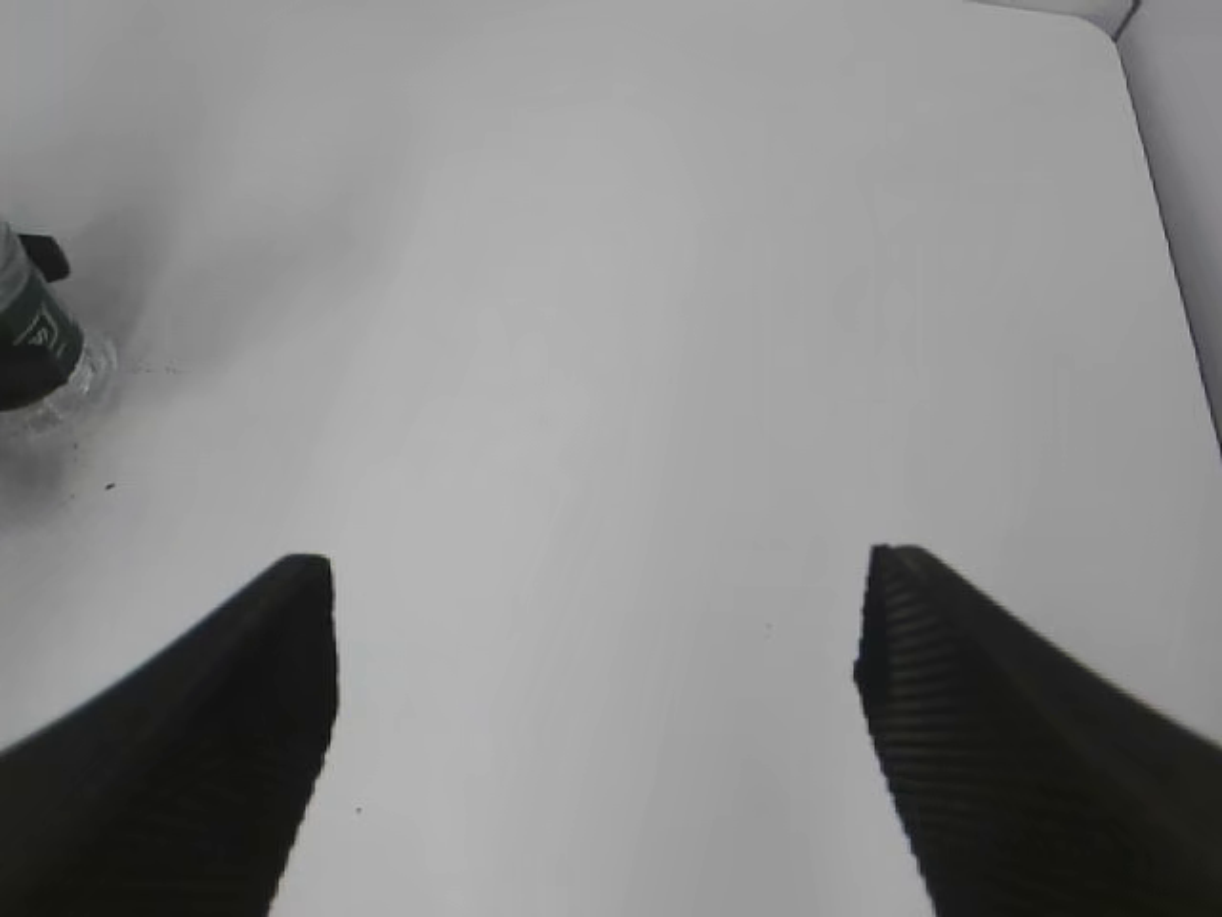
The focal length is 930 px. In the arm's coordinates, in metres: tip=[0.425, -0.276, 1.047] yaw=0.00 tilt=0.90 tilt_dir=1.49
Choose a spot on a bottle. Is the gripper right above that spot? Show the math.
Bottle: at (58, 367)
Going straight down, the gripper lands at: (526, 810)
Error right in the picture ≈ -0.196 m
Error up in the picture ≈ 0.169 m
Picture right, in the arm's axes = (cos(yaw), sin(yaw)) = (cos(0.00), sin(0.00)) = (1.000, 0.000)
Picture up, in the arm's axes = (-sin(yaw), cos(yaw)) = (0.000, 1.000)
Move = error right * picture right + error up * picture up = -0.196 * (1.000, 0.000) + 0.169 * (0.000, 1.000) = (-0.196, 0.169) m
Goal = tip + move = (0.425, -0.276) + (-0.196, 0.169) = (0.229, -0.107) m
Length of the move = sqrt((-0.196)^2 + 0.169^2) = 0.259 m
Lined up (within 0.02 m)? 0.259 >= 0.02, so no
